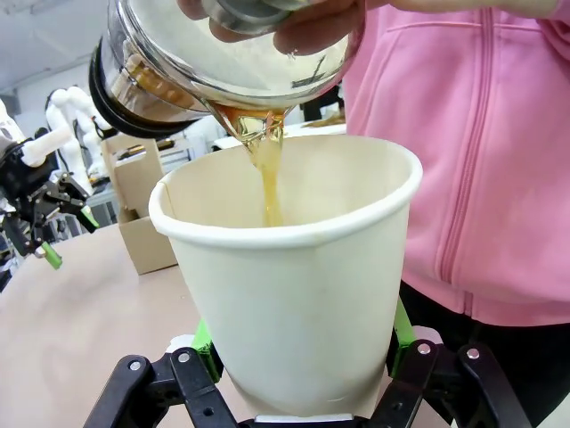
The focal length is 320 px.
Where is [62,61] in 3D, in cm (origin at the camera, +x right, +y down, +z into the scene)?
(-411.5, -295.5, 443.9)

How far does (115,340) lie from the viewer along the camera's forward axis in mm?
348

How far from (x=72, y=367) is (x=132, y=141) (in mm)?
382

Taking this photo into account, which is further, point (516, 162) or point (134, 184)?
point (134, 184)

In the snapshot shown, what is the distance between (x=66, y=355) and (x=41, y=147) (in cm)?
26.2

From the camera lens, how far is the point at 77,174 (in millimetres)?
1783

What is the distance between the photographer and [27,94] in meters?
4.55

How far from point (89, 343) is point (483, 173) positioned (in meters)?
0.46

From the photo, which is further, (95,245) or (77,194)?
(95,245)

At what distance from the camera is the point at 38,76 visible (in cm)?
455.0

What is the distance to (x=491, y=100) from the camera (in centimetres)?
17.8

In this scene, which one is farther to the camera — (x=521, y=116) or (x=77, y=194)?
(x=77, y=194)

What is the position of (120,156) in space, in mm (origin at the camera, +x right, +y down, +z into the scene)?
(-306, -120, 541)

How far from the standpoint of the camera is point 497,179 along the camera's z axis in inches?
7.26

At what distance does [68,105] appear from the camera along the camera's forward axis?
5.559ft

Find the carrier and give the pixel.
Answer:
(137, 209)

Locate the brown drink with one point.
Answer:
(267, 174)

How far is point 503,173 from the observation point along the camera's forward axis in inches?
7.10

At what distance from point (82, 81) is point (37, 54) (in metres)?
1.38
